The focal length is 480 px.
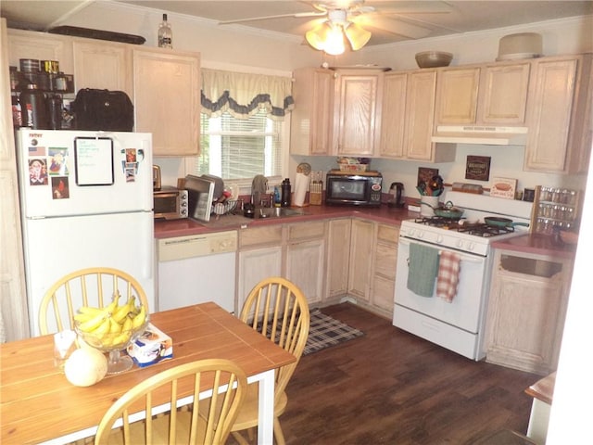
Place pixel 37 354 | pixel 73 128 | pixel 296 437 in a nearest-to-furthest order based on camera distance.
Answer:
pixel 37 354
pixel 296 437
pixel 73 128

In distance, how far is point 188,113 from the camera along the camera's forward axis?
11.8 ft

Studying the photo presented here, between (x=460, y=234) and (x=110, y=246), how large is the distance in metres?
2.38

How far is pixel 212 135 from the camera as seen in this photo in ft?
13.6

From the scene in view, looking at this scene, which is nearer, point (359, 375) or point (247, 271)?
point (359, 375)

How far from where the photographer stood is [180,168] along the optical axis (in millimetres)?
3934

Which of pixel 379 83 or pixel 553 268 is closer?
pixel 553 268

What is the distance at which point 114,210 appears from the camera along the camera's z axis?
2.95 meters

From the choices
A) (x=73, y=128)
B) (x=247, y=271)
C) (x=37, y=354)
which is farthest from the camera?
(x=247, y=271)

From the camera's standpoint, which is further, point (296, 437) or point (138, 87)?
point (138, 87)

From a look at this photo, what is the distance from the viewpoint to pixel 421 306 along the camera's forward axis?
3.69 metres

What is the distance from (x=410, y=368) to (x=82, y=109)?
9.14ft

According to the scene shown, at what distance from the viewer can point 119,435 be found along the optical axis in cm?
176

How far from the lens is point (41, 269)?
9.04 feet

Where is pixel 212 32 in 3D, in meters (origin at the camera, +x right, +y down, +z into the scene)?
(-0.70, -1.59, 3.98)

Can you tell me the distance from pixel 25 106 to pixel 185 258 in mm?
1377

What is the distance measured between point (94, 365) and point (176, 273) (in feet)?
6.19

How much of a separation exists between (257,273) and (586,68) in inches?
109

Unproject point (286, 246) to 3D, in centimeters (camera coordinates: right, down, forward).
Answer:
(-8, 20, 400)

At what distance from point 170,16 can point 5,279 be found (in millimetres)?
2307

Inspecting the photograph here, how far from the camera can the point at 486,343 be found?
343cm

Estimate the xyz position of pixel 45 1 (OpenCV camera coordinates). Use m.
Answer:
(-1.30, -1.14, 2.46)

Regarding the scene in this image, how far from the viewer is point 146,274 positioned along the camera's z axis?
3.11m
